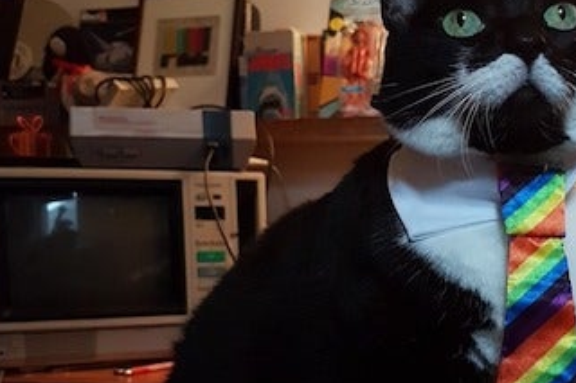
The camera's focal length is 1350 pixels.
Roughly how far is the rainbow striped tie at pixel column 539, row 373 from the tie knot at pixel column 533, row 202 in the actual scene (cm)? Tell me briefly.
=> 7.9 cm or so.
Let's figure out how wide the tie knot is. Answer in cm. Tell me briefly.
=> Somewhere near 3.5 cm.
